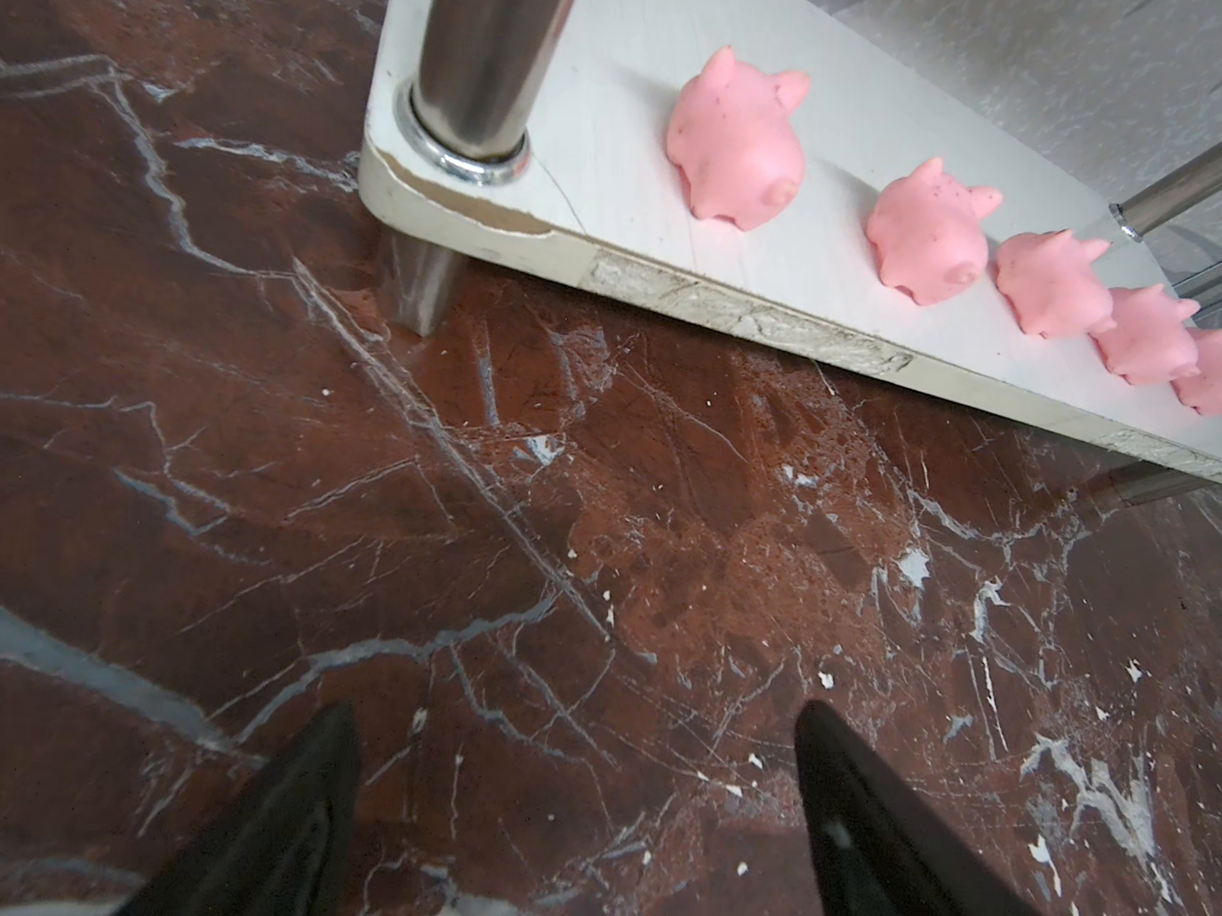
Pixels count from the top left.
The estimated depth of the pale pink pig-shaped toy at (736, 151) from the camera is 13.9 centimetres.
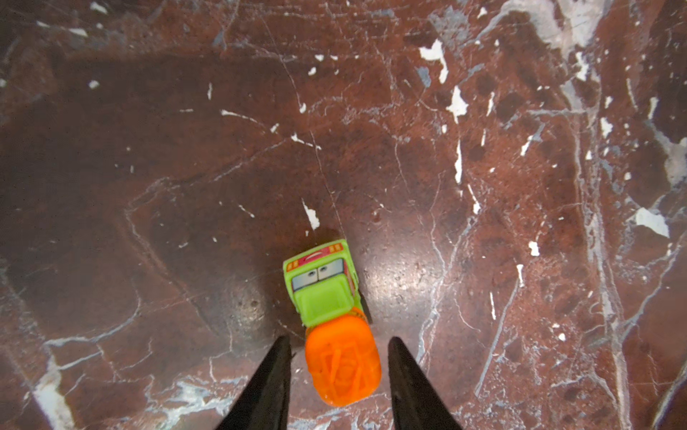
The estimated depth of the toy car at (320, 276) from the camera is 9.1 centimetres.
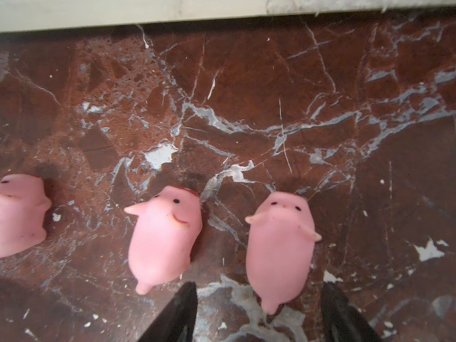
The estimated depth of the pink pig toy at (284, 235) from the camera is 9.7 centimetres.
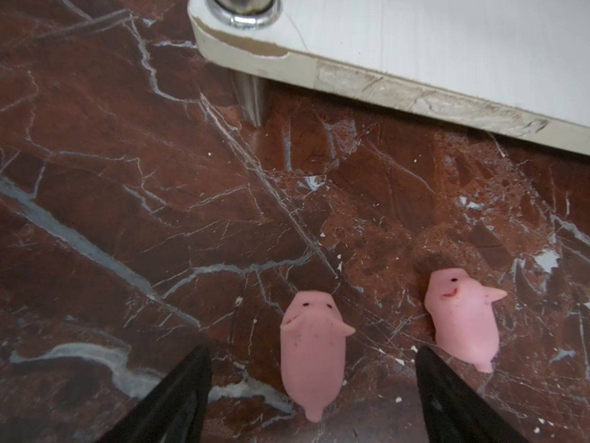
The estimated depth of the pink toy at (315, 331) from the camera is 11.1 centimetres.
